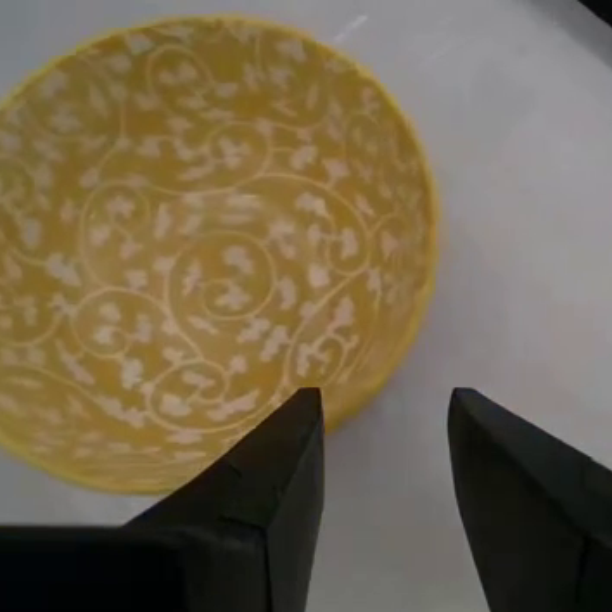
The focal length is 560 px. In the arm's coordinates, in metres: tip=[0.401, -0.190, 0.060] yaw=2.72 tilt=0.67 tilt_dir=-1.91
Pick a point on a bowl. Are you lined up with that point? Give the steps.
Bowl: at (180, 248)
Where the gripper would land if lowered straight down: (376, 437)
Error right in the image ≈ -0.058 m
Error up in the image ≈ 0.057 m
Image right, in the arm's axes = (cos(yaw), sin(yaw)) = (cos(2.72), sin(2.72)) = (-0.912, 0.409)
Image up, in the arm's axes = (-sin(yaw), cos(yaw)) = (-0.409, -0.912)
Move = error right × image right + error up × image up = -0.058 × (-0.912, 0.409) + 0.057 × (-0.409, -0.912) = (0.030, -0.076) m
New position = tip + move = (0.401, -0.190) + (0.030, -0.076) = (0.431, -0.266) m
Length of the move = √(0.030² + (-0.076)²) = 0.082 m
Lined up (within 0.02 m)? 0.082 ≥ 0.02, so no
